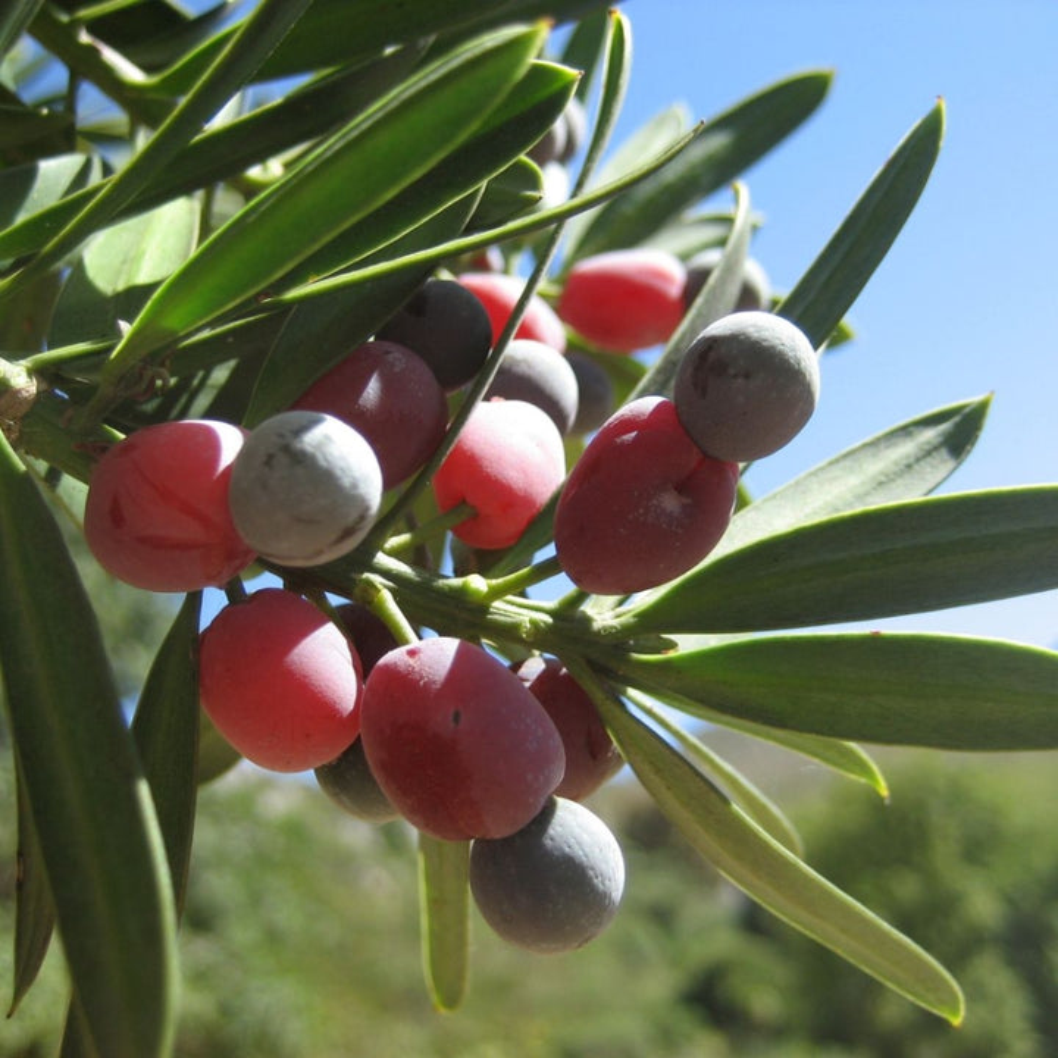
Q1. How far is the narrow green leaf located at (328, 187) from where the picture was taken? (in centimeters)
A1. 11.2

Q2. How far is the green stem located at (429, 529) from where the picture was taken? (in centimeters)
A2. 13.6

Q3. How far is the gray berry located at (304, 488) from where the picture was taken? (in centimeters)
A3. 10.9

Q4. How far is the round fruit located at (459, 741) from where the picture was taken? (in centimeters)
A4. 11.8

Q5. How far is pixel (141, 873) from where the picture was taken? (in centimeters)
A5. 10.2

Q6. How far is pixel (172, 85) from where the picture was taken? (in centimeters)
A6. 16.9

